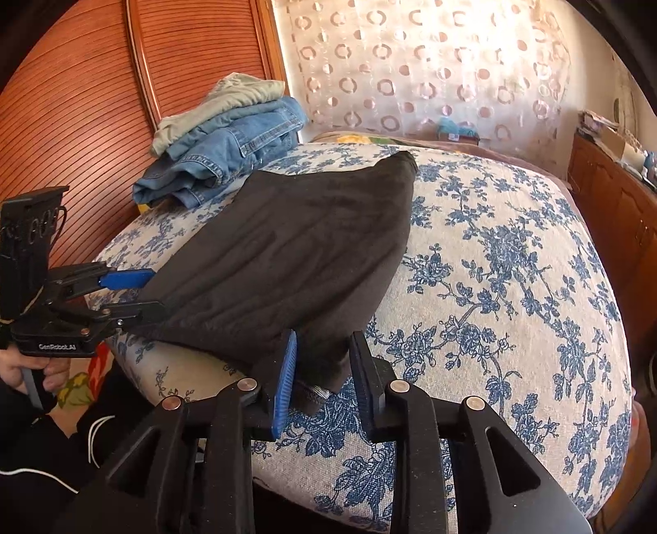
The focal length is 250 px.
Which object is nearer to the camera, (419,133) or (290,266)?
(290,266)

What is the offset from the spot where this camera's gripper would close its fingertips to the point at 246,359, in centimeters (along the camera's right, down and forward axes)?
(-4.8, 1.7, 1.6)

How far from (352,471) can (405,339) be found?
3.33 inches

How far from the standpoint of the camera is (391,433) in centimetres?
6.4

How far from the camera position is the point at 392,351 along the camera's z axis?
0.468 feet

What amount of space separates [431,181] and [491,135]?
1.864 metres

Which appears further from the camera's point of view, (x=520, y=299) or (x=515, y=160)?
(x=515, y=160)

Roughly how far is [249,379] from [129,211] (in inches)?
37.28

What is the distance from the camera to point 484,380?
115 mm

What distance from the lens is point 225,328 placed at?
157 millimetres

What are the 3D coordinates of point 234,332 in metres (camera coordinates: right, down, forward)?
(-0.056, 0.038, 0.154)

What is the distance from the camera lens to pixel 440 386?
12.0cm

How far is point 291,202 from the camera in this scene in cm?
27.0

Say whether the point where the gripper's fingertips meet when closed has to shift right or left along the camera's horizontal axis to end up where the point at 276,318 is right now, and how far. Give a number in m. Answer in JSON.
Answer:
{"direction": "left", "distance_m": 0.029}

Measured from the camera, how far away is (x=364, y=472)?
0.311ft

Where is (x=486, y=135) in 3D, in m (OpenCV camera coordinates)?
(1.271, -1.056, 1.436)

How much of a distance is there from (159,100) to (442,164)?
3.126 ft

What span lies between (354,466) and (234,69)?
4.427ft

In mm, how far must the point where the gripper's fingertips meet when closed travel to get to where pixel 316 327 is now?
11

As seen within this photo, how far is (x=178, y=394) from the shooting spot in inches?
5.35

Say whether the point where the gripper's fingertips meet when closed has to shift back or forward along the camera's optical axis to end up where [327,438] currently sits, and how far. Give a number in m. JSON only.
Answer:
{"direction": "back", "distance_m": 0.018}

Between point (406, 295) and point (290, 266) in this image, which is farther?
point (290, 266)

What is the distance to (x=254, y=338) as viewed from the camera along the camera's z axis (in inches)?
5.86

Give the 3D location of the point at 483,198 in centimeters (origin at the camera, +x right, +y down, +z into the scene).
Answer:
(19.2, -8.8, 24.7)

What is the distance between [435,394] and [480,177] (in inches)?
12.09

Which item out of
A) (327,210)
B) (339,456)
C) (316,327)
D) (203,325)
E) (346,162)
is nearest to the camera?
(339,456)

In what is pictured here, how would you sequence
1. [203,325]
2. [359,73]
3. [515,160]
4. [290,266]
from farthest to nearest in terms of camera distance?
[359,73]
[515,160]
[290,266]
[203,325]
